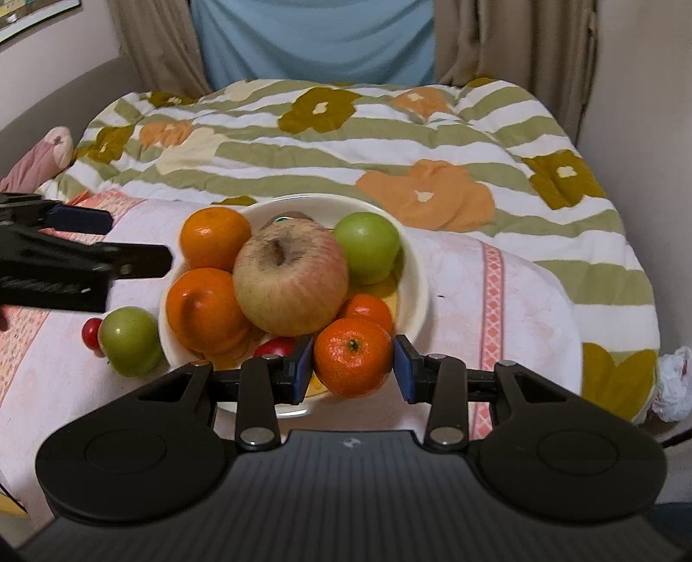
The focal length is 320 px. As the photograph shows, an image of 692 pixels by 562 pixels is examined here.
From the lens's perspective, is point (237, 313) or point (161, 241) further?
point (161, 241)

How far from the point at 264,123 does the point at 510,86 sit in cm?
78.5

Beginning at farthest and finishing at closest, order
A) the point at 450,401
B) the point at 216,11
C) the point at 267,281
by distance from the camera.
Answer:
1. the point at 216,11
2. the point at 267,281
3. the point at 450,401

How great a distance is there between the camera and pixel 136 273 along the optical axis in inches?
5.41

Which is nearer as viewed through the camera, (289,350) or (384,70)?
(289,350)

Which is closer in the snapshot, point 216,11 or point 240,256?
point 240,256

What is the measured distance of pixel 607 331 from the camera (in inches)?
14.39

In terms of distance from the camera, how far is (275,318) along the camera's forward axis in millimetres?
176

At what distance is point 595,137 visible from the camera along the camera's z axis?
0.866 m

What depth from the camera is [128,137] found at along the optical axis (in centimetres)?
90.1

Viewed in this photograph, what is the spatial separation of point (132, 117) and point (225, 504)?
4.948 ft

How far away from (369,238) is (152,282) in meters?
0.221

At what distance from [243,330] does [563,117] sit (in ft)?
4.516

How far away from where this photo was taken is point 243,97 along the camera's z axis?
107.8 cm

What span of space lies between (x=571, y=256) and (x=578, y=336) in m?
0.343

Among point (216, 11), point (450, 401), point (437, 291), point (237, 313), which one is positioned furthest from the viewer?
point (216, 11)

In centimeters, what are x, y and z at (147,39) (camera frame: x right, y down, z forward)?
(-101.1, -113.6, 107.0)

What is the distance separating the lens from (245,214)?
0.284 metres

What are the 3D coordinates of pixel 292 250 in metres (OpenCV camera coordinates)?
(-0.032, -0.009, 0.181)

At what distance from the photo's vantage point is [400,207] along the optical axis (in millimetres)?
600

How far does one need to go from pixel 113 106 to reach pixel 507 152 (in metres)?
1.511

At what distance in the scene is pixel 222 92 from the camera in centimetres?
120.9

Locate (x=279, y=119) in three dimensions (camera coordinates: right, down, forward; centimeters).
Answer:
(-21.6, -44.8, 90.2)
